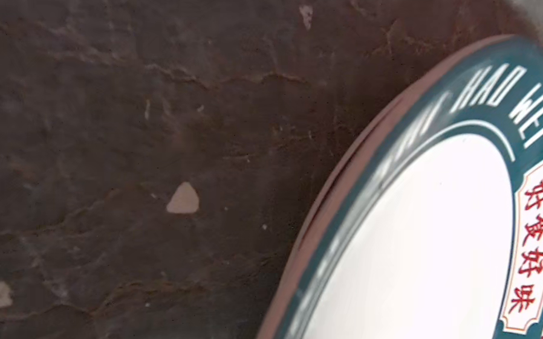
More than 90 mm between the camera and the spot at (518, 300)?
yes

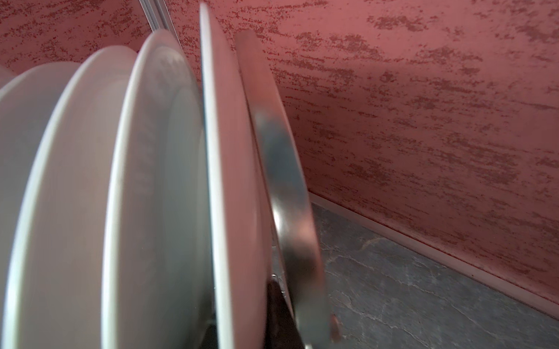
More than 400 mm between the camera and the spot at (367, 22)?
no

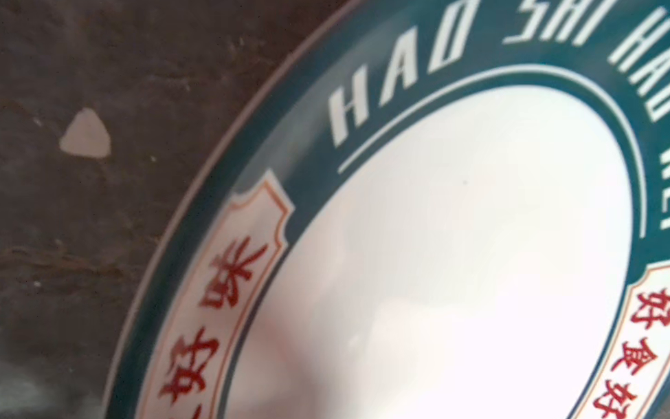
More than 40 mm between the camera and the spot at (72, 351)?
yes

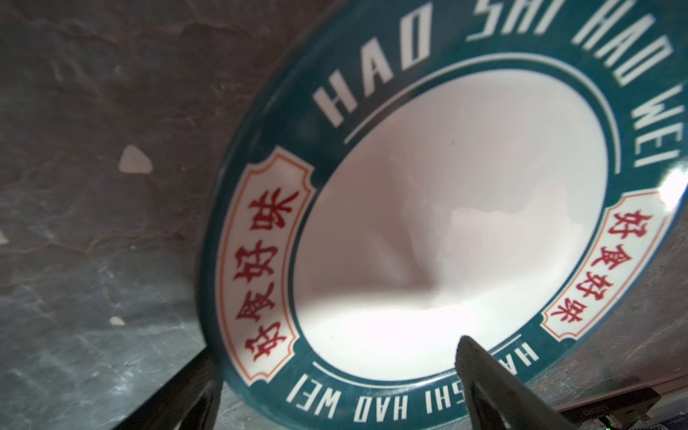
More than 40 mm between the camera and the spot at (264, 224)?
yes

